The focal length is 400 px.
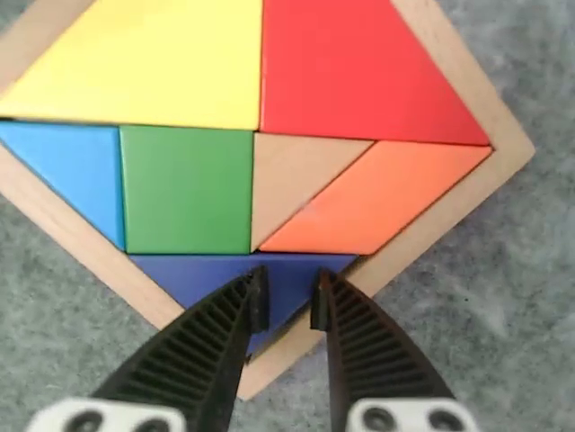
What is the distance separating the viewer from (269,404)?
0.14m

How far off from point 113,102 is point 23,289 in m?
0.06

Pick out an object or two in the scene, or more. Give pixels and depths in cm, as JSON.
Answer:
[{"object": "red triangle", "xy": [350, 72], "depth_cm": 10.9}, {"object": "dark blue triangle", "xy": [193, 272], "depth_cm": 11.8}, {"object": "green square", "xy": [184, 189], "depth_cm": 11.2}, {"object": "wooden tray", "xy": [422, 225], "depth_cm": 12.2}, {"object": "yellow triangle", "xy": [163, 63], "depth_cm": 10.4}, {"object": "orange parallelogram", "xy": [377, 197], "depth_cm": 11.8}]

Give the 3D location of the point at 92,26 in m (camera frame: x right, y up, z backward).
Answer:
(-0.051, 0.047, -0.100)

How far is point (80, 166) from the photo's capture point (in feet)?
0.35

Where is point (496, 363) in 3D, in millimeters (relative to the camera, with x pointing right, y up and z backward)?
(70, -51, -143)

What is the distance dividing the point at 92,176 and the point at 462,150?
0.338 feet

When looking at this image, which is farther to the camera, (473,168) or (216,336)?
(473,168)

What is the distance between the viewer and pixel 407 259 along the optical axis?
0.12 metres

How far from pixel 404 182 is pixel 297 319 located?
0.05 meters

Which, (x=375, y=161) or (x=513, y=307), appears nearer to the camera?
(x=375, y=161)

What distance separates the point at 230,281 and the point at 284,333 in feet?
0.08

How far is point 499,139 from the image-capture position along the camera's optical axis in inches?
4.65

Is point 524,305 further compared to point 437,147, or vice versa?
point 524,305

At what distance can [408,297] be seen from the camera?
5.28 inches

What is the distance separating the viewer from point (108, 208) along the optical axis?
111 millimetres

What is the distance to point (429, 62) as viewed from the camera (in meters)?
0.11

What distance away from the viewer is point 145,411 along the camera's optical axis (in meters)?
0.07
